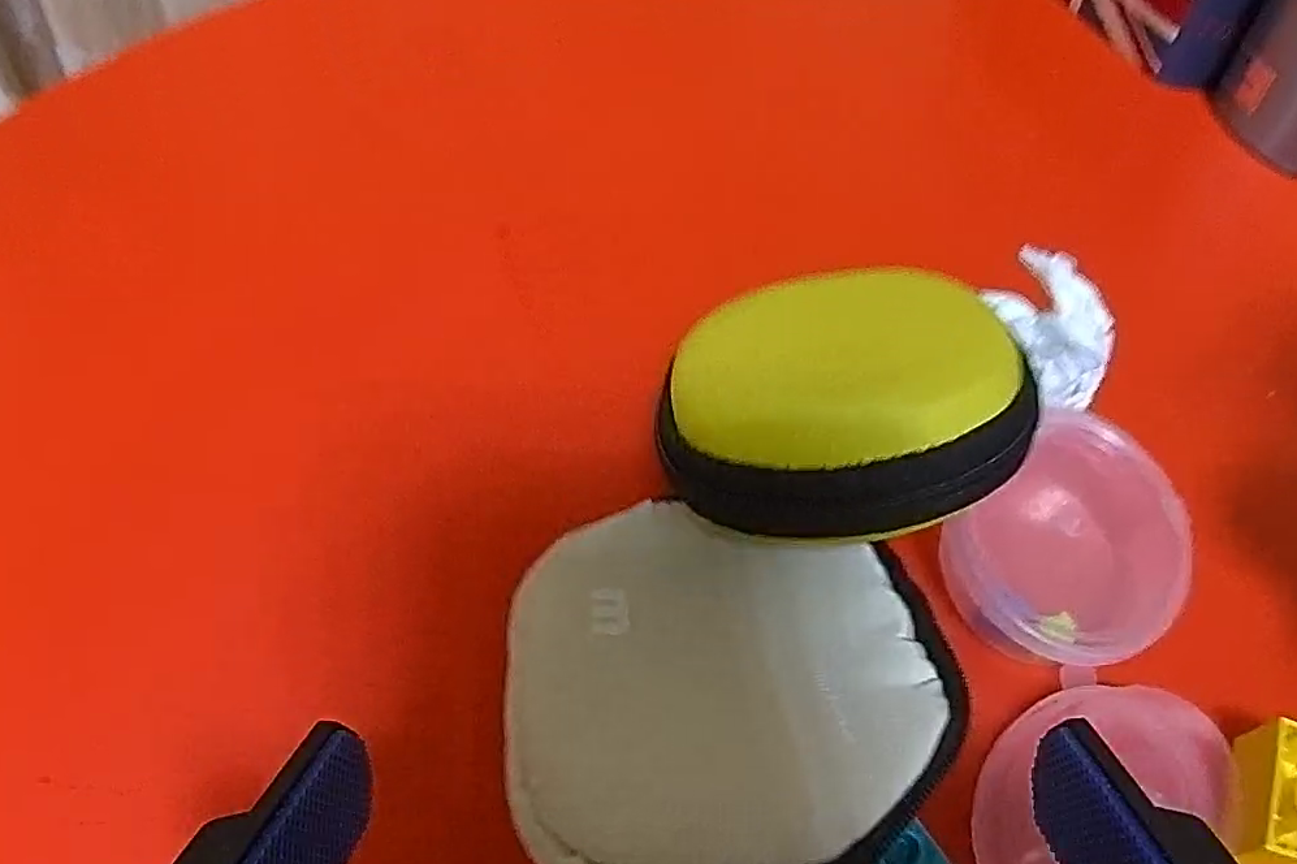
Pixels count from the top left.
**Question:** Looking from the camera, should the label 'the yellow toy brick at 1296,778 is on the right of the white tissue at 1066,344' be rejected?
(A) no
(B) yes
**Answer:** A

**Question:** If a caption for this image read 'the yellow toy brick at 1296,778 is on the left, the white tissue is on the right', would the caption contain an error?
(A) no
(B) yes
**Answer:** B

